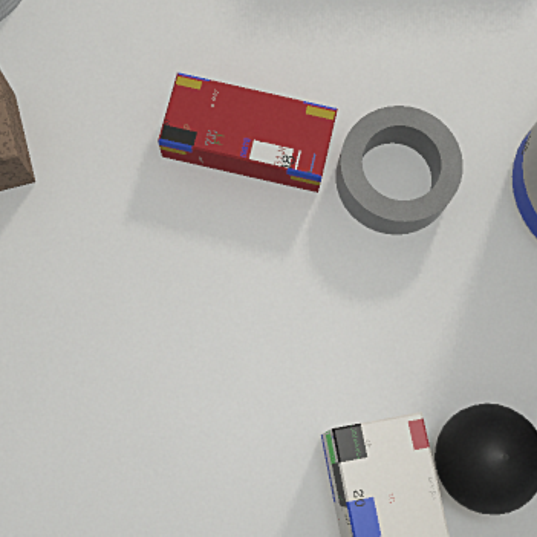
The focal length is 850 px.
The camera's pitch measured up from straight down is 14 deg.
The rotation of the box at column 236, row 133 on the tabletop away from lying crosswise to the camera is 13 deg.
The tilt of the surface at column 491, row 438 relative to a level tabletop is 23 deg.
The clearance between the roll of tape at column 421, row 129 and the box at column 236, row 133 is 0.5 cm.
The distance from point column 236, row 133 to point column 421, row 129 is 7.5 cm.
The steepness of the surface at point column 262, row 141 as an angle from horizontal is 0 deg.
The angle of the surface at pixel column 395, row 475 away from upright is 90 deg.
